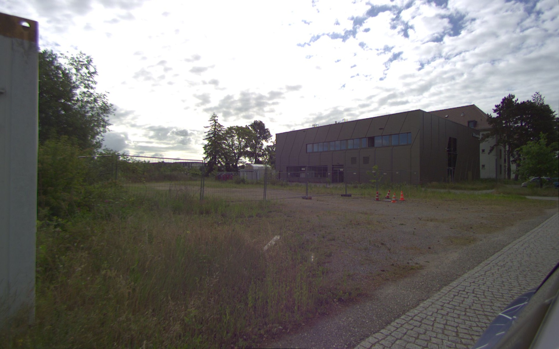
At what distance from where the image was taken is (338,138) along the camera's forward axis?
48.8m

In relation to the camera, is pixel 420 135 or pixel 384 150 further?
pixel 384 150

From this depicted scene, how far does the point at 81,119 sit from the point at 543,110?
2948 inches

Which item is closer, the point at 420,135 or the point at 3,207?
the point at 3,207

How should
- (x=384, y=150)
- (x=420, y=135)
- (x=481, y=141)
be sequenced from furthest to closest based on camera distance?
(x=481, y=141) > (x=384, y=150) > (x=420, y=135)

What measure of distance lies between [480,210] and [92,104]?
1782 cm

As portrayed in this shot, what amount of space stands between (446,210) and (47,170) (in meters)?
13.7

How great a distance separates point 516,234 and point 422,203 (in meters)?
7.82

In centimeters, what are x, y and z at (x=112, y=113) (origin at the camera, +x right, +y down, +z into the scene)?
(-722, -245, 1281)

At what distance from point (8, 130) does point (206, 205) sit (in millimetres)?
8473

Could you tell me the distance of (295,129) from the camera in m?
56.7

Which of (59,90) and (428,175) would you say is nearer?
(59,90)

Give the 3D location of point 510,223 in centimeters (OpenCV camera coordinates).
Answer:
(745, 161, 917)

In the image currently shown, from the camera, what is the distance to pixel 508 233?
7479 mm

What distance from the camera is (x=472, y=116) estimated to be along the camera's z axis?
7104 cm

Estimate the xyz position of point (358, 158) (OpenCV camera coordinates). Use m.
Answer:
(13.14, -1.99, 45.71)

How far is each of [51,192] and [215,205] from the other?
5.45m

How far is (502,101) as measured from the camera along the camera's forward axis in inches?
2332

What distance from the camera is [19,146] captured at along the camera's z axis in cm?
258

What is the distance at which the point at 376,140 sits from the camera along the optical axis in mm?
46245

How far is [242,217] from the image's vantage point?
9500 millimetres

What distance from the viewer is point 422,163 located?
38.5 m

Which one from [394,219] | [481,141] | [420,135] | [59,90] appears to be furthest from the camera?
[481,141]
